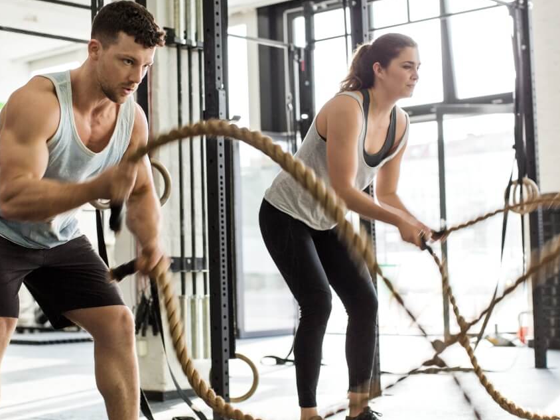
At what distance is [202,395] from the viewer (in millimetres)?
1811

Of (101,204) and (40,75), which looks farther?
(101,204)

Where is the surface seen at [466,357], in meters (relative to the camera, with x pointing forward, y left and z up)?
(5.88, -1.32, -1.05)

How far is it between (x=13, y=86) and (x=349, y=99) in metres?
9.07

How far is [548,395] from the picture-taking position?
417 centimetres

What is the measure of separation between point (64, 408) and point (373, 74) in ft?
7.59

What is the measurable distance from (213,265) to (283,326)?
214 inches

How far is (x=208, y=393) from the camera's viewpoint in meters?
1.81

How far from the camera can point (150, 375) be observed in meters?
4.22

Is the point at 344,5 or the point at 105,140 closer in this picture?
the point at 105,140

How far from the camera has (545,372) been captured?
5063mm

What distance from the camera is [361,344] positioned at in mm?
2731

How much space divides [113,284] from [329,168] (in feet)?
2.52

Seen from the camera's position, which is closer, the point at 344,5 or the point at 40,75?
the point at 40,75

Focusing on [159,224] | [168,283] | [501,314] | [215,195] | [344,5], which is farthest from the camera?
[501,314]

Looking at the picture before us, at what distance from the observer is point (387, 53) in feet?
9.06

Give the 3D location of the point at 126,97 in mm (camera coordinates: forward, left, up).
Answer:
(2049, 388, 285)

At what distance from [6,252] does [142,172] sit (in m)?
0.41

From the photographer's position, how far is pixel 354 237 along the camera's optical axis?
1.51 metres

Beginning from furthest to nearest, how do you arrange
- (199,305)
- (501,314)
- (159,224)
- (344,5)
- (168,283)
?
(501,314), (344,5), (199,305), (159,224), (168,283)

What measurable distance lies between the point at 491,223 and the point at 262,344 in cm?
249

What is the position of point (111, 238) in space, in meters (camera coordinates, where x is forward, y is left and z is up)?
(8.65, 1.80, -0.30)

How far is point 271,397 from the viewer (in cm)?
434
